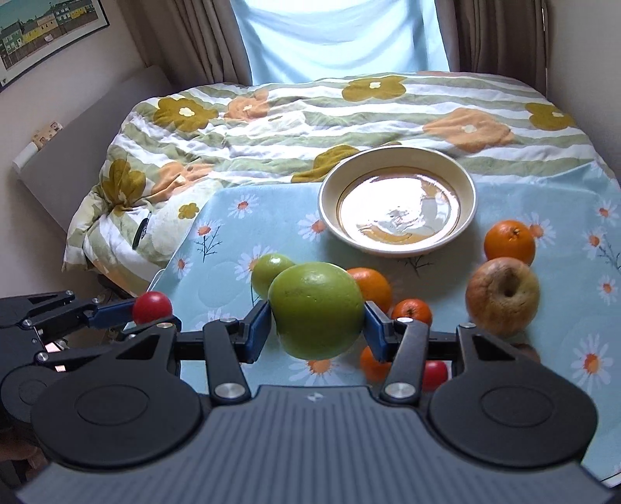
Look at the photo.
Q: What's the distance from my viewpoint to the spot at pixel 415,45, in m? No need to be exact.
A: 1.24 m.
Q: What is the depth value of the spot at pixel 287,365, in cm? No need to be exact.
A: 27 cm.
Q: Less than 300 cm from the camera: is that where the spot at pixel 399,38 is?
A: Yes.
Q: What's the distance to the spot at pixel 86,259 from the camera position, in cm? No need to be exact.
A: 88 cm.
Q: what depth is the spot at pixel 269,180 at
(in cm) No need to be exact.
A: 81 cm.
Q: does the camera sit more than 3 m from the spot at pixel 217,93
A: No.
